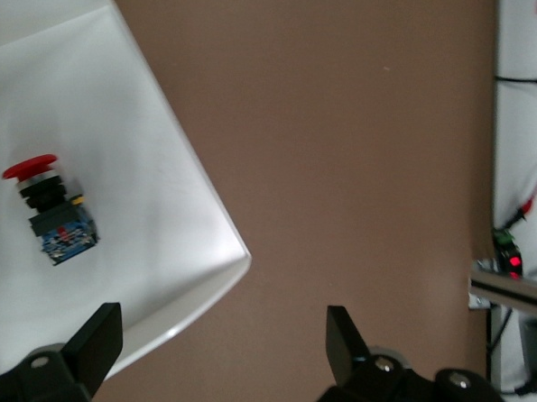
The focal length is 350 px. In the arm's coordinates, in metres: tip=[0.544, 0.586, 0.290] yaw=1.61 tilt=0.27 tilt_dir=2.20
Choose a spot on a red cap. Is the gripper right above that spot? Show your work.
Red cap: at (34, 167)
Where the gripper would land: (198, 258)
Gap right in the picture: about -0.136 m
Gap up in the picture: about 0.083 m
Picture right, in the arm's axes = (cos(yaw), sin(yaw)) = (cos(1.61), sin(1.61)) = (-0.039, 0.999)
Picture up, in the arm's axes = (-sin(yaw), cos(yaw)) = (-0.999, -0.039)
Move = gap right * picture right + gap up * picture up = -0.136 * (-0.039, 0.999) + 0.083 * (-0.999, -0.039) = (-0.078, -0.139) m
New position = tip + move = (0.544, 0.586) + (-0.078, -0.139) = (0.466, 0.447) m
Length of the move = sqrt((-0.078)^2 + (-0.139)^2) = 0.159 m
Lined up (within 0.02 m)? 0.159 >= 0.02, so no
